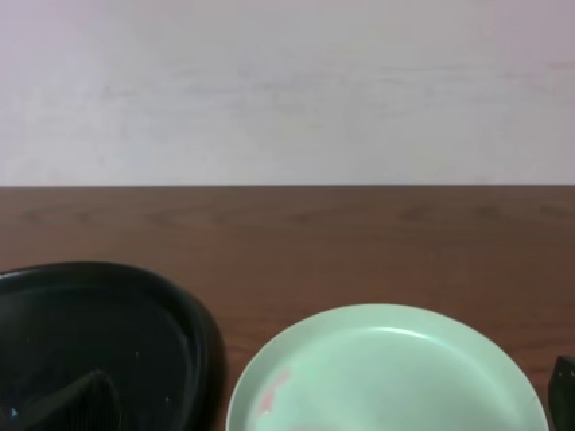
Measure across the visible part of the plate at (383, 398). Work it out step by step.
True span ~ 18.7 cm
Edge pixels: (233, 394), (535, 394)
Span in the image = 535 - 233 = 302 px
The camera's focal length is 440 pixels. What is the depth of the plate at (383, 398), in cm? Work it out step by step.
Distance from the camera = focal length * true span / span in the image = 440 * 18.7 / 302 = 27.2 cm
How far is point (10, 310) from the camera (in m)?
0.409
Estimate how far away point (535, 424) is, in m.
0.250
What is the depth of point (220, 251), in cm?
49.3
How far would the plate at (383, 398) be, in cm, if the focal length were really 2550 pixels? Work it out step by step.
Distance from the camera = focal length * true span / span in the image = 2550 * 18.7 / 302 = 157.9 cm
